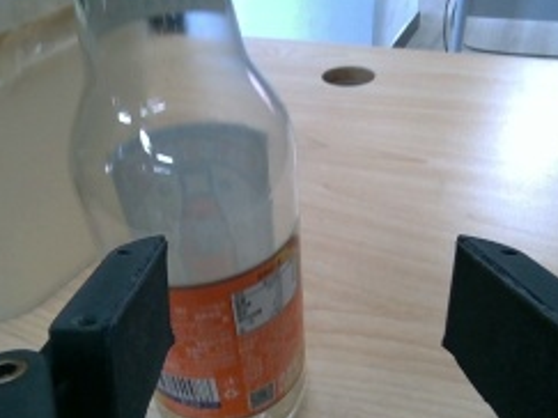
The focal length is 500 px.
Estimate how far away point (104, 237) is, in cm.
13.0
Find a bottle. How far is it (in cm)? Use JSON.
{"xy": [182, 157], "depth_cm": 11.6}
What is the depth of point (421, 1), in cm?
273.4
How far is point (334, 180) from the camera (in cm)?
33.5
